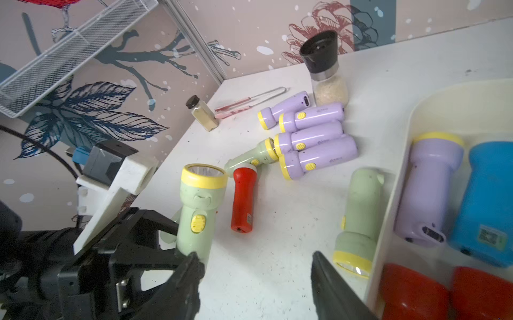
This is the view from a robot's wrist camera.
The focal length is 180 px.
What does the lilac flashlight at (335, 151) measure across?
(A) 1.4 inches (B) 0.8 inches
(A)

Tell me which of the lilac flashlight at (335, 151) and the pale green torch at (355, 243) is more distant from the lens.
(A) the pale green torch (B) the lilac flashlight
(B)

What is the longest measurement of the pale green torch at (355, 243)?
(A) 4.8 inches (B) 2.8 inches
(A)

